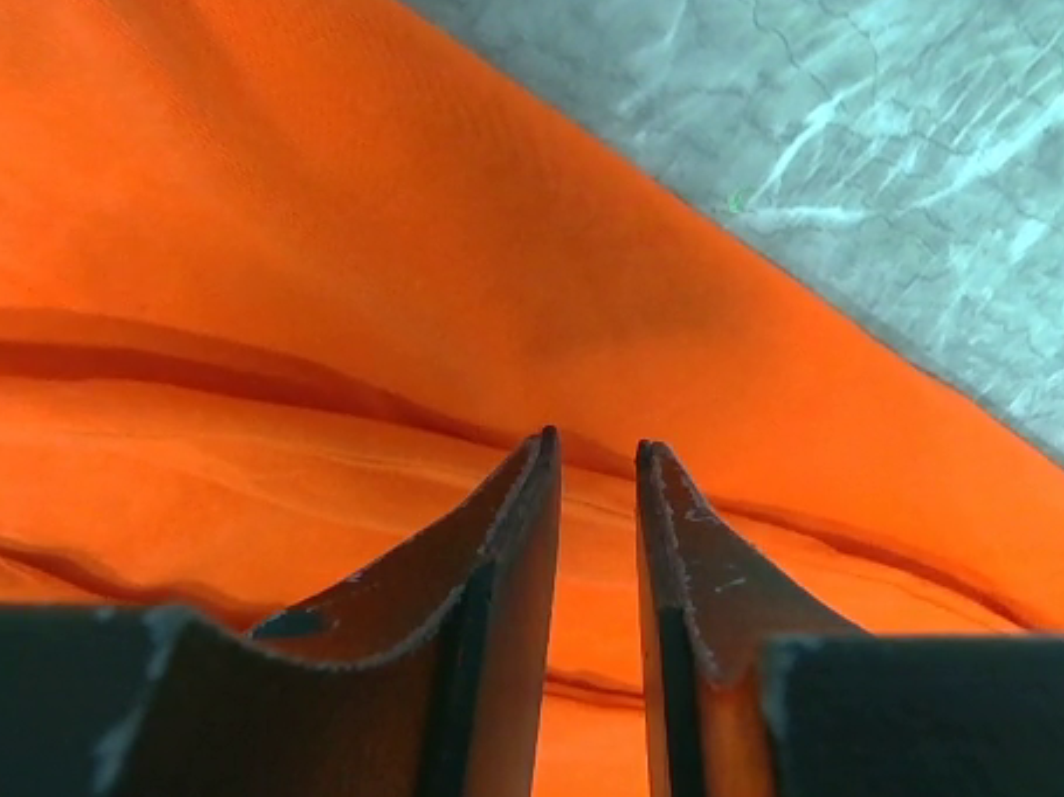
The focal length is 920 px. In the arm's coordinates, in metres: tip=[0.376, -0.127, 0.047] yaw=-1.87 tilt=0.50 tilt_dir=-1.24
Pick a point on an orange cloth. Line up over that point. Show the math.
Orange cloth: pixel (249, 262)
Spot straight below the gripper: (537, 359)
Offset right in the image ≈ -0.046 m
Offset up in the image ≈ 0.029 m
Image right, in the arm's axes = (cos(yaw), sin(yaw)) = (cos(-1.87), sin(-1.87)) = (-0.295, -0.956)
Image up, in the arm's axes = (-sin(yaw), cos(yaw)) = (0.956, -0.295)
Move = offset right · image right + offset up · image up = -0.046 · (-0.295, -0.956) + 0.029 · (0.956, -0.295) = (0.041, 0.035) m
New position = tip + move = (0.376, -0.127) + (0.041, 0.035) = (0.417, -0.092) m
Length of the move = √(0.041² + 0.035²) = 0.054 m
Lined up before the move (within 0.02 m)? 0.054 ≥ 0.02, so no
